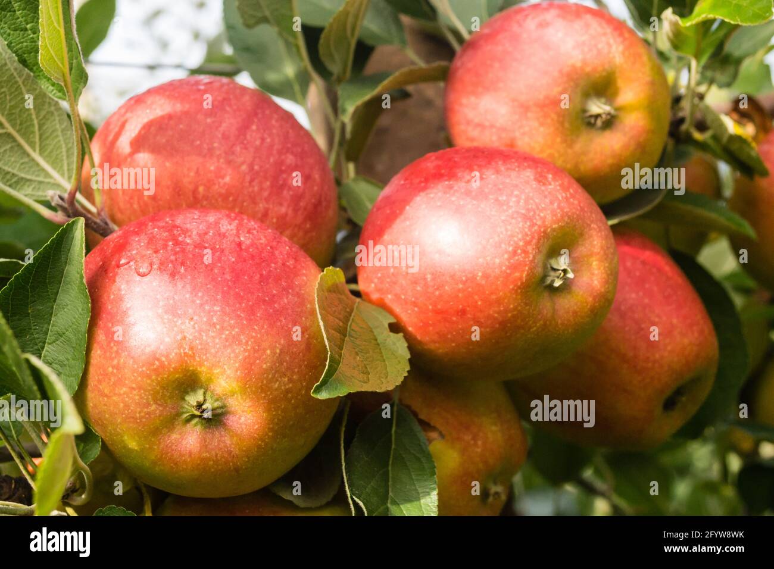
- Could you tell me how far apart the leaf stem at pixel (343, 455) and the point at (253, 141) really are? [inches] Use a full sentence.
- Taking depth into account, the leaf stem at pixel (343, 455) and the point at (253, 141) are 3.6 inches apart.
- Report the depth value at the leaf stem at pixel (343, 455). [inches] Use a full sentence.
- The picture puts the leaf stem at pixel (343, 455) at a depth of 12.5 inches.
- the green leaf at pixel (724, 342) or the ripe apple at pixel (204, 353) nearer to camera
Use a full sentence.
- Between the green leaf at pixel (724, 342) and the ripe apple at pixel (204, 353), the one that comes first in depth is the ripe apple.
